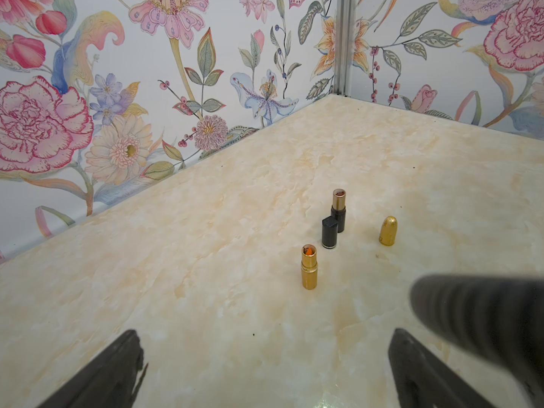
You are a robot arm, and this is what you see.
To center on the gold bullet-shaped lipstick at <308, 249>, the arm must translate right.
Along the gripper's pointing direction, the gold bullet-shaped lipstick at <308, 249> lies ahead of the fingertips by seventeen centimetres.
